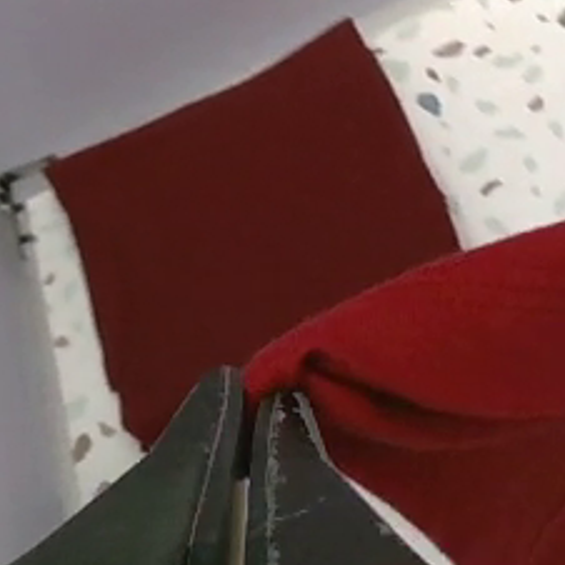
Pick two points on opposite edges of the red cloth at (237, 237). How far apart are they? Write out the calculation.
Real size ≈ 23.3 cm
Edge pixels: (93, 307), (417, 150)
Size in pixels = √((417 − 93)² + (307 − 150)²) = 360 px
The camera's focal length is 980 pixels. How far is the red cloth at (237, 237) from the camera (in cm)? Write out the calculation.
Distance from the camera = focal length × real size / size in pixels = 980 × 23.3 / 360 = 63.4 cm
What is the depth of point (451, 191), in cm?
61.7
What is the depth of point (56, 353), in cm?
65.5
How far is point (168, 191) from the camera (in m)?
0.66
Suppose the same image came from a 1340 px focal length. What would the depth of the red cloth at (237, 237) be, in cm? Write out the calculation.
Distance from the camera = focal length × real size / size in pixels = 1340 × 23.3 / 360 = 86.7 cm
